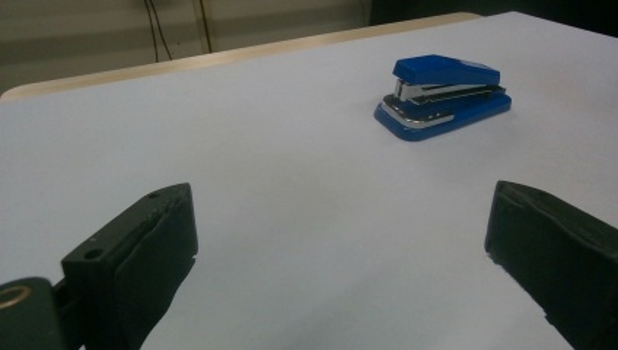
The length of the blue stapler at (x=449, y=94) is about 12.0 cm.
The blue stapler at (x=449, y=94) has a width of 6.6 cm.
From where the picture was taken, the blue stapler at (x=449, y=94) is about 27.9 cm away.
